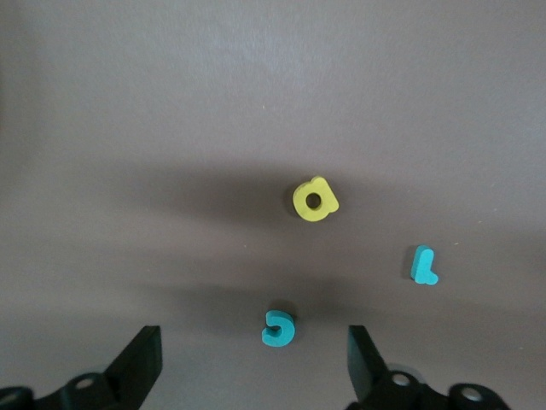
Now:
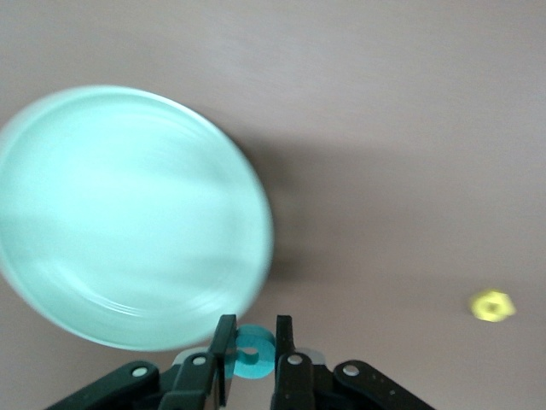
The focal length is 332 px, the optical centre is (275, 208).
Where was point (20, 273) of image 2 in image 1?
out of view
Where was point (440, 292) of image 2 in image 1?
[245, 179]
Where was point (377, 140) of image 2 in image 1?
out of view
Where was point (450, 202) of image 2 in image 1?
[243, 40]
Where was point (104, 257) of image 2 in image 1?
out of view
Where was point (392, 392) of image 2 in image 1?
on the gripper
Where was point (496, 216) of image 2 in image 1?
[309, 67]
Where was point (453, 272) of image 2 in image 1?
[260, 149]
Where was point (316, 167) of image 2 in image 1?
out of view
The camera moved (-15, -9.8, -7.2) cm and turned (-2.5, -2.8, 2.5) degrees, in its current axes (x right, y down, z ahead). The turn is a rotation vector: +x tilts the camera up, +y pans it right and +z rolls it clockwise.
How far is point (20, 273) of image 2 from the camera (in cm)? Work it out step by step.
Same point in image 1: out of view, so can't triangulate
Estimated depth ≈ 24.3 cm
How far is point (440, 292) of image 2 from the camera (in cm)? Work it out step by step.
Same point in image 1: (245, 179)
Lens distortion: small
Corrected for the turn = (245, 179) rotated by (2.5, 2.8, -2.5) degrees = (260, 165)
Disparity in x = 260 − 440 = -180 px
Pixels from centre = 260 − 275 = -15 px
Depth = (focal length × move right − pixels from centre × move ahead) ÷ disparity = (332 × (-15) − (-15) × (-7.2)) ÷ (-180) = (-4980 − 108) ÷ (-180) = -5088 ÷ (-180) = 28.3 cm
